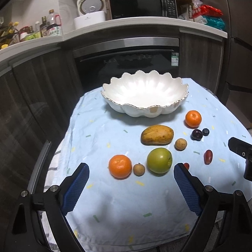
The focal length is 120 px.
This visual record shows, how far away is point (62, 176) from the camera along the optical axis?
0.222m

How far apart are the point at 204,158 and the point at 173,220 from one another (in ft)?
0.475

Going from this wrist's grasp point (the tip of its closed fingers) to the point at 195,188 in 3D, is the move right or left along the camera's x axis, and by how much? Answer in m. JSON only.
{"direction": "right", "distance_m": 0.042}

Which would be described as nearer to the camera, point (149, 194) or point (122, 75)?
point (149, 194)

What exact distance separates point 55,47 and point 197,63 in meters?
0.787

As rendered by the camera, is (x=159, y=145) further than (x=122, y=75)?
No

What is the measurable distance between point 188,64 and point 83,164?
0.734 metres

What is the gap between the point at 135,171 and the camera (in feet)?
0.682

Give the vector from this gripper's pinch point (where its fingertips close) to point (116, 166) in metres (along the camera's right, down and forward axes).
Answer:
(-0.023, 0.030, 0.072)

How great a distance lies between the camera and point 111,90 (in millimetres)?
412

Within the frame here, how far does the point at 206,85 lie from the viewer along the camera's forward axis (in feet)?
2.111

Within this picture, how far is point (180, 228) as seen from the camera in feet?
0.402

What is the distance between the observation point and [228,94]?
55.0 centimetres

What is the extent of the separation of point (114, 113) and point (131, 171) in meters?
0.203

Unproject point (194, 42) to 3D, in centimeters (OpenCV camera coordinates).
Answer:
(37.4, -48.1, 46.5)

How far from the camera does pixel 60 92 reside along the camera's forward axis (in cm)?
51.9

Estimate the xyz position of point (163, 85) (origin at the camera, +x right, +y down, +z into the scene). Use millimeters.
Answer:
(147, -163, 439)

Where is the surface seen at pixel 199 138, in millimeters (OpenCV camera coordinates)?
(173, 27, 244)

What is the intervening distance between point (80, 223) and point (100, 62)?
0.679 metres

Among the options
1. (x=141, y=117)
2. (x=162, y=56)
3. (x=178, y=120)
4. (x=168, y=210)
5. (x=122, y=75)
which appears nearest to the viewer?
(x=168, y=210)

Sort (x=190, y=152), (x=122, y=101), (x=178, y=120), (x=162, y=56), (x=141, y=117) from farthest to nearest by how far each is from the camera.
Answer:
1. (x=162, y=56)
2. (x=122, y=101)
3. (x=141, y=117)
4. (x=178, y=120)
5. (x=190, y=152)

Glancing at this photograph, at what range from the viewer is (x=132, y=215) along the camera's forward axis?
15.6cm

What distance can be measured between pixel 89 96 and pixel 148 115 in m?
0.305

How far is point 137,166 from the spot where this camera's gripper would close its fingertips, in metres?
0.089

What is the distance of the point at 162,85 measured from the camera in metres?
0.440

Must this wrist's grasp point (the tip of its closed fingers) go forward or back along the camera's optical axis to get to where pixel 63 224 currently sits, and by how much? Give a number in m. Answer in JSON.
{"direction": "back", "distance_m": 0.090}
